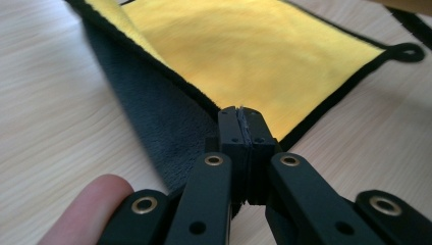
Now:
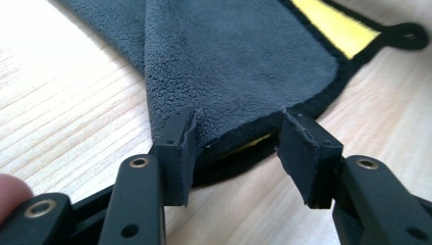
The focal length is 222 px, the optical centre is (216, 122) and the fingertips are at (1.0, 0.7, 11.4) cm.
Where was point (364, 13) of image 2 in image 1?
[374, 37]
